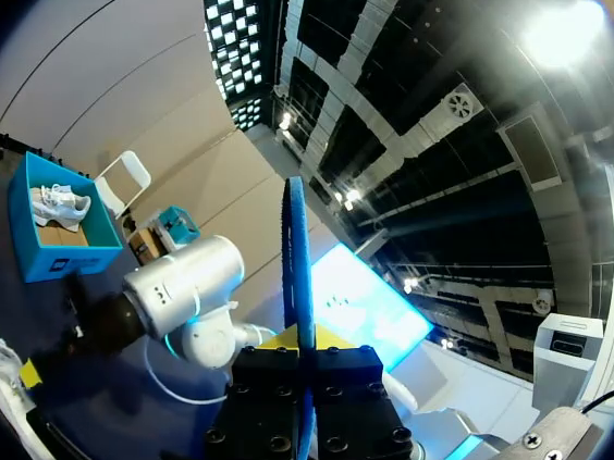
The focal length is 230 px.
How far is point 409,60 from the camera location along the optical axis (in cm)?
301.0

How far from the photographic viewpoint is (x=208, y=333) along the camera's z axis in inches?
10.93

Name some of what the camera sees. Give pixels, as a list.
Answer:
- insole (295, 263)

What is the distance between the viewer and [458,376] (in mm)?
1768

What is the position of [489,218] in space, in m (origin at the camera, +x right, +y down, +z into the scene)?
(3.820, -0.282, 3.724)

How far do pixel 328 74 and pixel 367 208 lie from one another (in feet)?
13.611

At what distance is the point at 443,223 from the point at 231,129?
193.75 inches

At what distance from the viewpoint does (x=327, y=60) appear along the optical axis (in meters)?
4.339

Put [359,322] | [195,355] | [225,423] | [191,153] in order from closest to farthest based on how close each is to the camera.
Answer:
[225,423] → [195,355] → [359,322] → [191,153]

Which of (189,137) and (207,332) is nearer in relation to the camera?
(207,332)

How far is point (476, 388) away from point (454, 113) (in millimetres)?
4138

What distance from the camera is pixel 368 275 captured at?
1.661 m

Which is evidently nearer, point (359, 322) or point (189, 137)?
point (359, 322)

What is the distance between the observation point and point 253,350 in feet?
0.272

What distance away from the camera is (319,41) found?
4047 millimetres

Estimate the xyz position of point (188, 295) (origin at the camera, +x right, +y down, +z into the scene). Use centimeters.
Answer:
(-15.6, 8.5, 26.6)

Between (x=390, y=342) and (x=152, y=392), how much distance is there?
4.548 feet

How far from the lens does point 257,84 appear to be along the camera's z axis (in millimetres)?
6013
